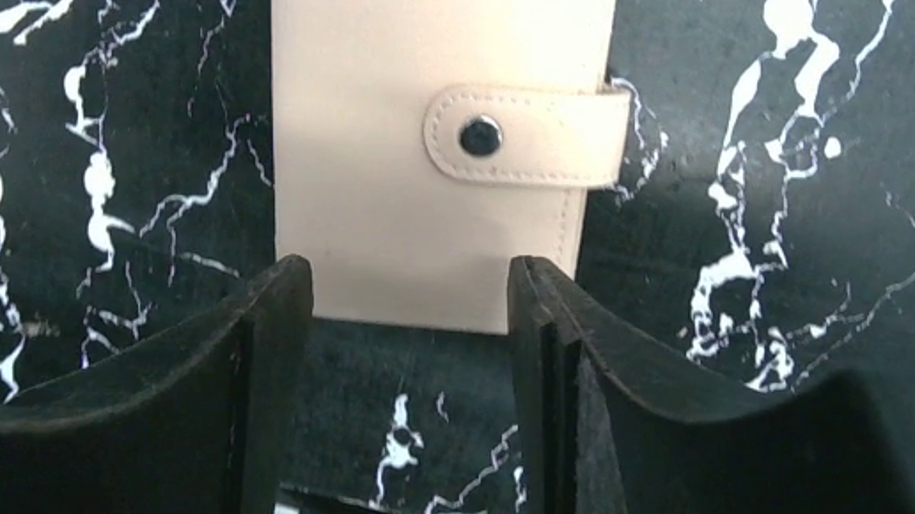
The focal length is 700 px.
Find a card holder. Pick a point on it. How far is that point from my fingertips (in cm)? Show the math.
Where the fingertips would meet: at (408, 269), depth ~ 14.9 cm
Card holder: at (447, 117), depth ~ 15.5 cm
Ahead = object depth - fingertip depth = 15.5 - 14.9 = 0.6 cm
Right of the fingertips ~ 0.8 cm
Down from the fingertips ~ -3.3 cm
Total distance = sqrt(ahead**2 + right**2 + down**2) = sqrt(0.6**2 + 0.8**2 + (-3.3)**2) = 3.4 cm
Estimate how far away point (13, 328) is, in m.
0.209
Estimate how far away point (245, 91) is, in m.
0.178
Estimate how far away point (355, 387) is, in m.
0.206
